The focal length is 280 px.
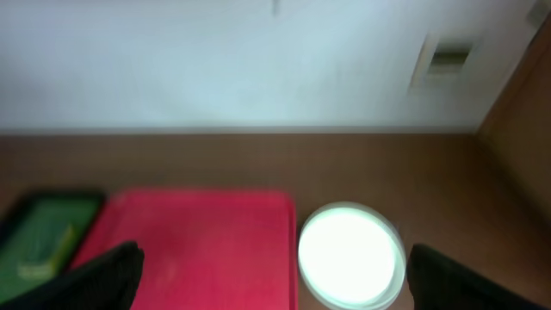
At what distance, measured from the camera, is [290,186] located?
0.640 m

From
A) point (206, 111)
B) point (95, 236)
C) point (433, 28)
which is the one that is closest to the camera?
point (95, 236)

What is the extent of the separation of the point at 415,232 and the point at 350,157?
0.231 metres

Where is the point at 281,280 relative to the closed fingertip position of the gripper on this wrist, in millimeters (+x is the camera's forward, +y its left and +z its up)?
(390, -16, -185)

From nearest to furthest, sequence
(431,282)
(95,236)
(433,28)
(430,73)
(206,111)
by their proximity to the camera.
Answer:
(431,282) < (95,236) < (433,28) < (430,73) < (206,111)

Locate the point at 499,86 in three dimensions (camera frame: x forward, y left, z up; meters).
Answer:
(0.698, -0.573, 0.170)

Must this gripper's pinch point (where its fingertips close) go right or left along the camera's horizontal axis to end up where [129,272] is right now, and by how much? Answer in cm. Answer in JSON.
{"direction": "left", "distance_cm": 4.5}

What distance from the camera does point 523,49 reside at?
2.071 feet

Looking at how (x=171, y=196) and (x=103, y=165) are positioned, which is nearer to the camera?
(x=171, y=196)

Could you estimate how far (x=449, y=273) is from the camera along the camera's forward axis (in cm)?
7.3

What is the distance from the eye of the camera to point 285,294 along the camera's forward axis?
0.466m

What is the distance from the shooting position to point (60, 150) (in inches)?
29.46

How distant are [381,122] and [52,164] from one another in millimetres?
887

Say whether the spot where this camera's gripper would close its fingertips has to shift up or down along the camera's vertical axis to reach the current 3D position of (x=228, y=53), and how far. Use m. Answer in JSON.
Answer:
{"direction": "up", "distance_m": 0.275}

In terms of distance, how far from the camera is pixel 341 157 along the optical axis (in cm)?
70.3

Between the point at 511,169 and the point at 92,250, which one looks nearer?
the point at 92,250

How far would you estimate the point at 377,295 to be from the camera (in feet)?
1.503

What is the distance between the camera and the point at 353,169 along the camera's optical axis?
672 millimetres

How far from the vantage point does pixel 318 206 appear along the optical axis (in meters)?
0.599

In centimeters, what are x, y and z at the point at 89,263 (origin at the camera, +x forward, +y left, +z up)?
(7.3, 4.8, -2.9)

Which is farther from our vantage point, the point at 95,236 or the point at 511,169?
the point at 511,169

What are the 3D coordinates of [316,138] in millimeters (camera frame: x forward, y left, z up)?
(758, -117, 42)

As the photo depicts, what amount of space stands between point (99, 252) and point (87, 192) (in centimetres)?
17.2

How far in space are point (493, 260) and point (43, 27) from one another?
105.9cm

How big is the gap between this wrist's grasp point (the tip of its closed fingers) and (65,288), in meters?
0.057

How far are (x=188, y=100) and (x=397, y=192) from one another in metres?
0.582

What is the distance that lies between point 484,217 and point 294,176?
1.319ft
